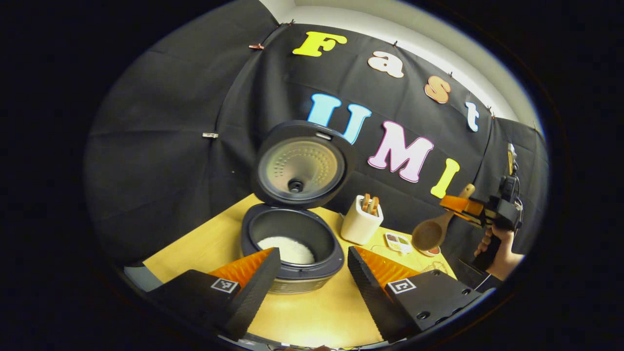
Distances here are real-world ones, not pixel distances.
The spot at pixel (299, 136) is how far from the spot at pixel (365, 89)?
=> 68.5 cm
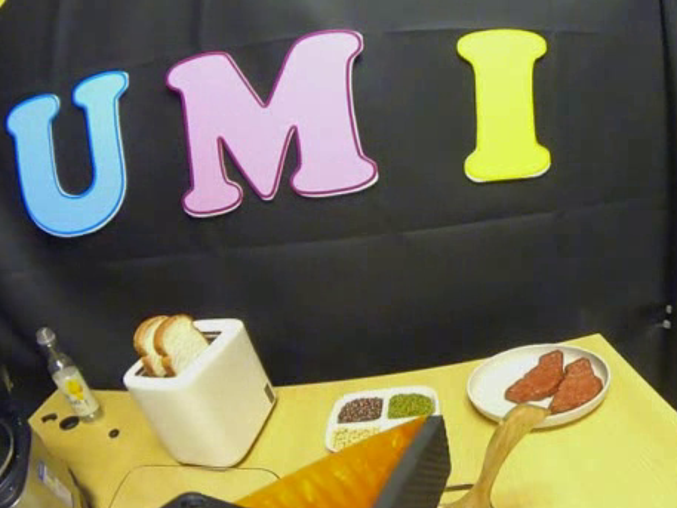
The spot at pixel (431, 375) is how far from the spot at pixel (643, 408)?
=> 33.6 cm
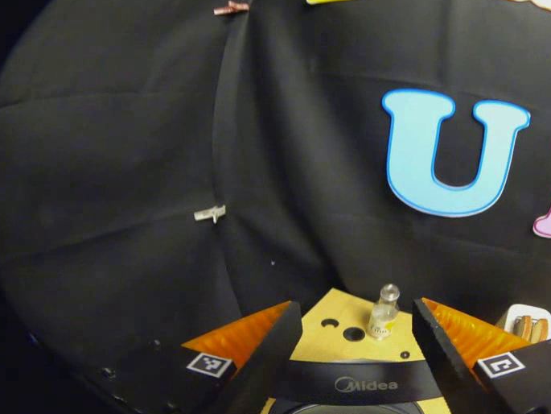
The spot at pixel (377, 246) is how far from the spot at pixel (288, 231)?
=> 27.6 cm
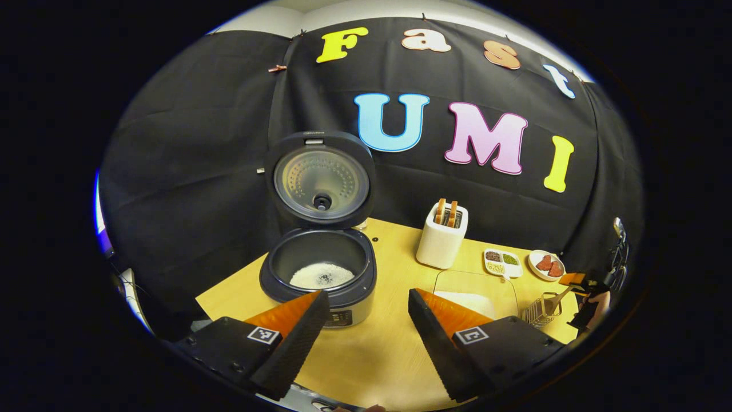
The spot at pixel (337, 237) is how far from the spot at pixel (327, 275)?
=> 11.4 cm
